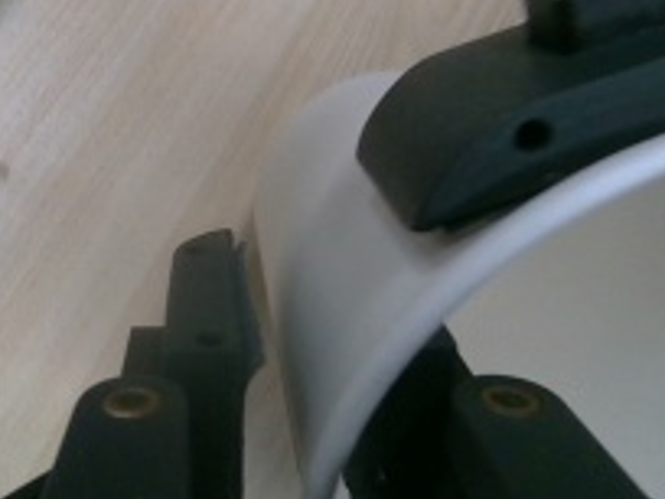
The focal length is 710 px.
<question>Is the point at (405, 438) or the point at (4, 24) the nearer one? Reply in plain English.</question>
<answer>Between the point at (405, 438) and the point at (4, 24), the one more in the foreground is the point at (405, 438).</answer>
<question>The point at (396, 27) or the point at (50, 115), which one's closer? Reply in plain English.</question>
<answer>In the depth comparison of the point at (50, 115) and the point at (396, 27), the closer one is the point at (50, 115).</answer>
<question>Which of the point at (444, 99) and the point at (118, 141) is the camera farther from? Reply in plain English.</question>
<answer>When the point at (444, 99) and the point at (118, 141) are compared by camera distance, the farther is the point at (118, 141).</answer>
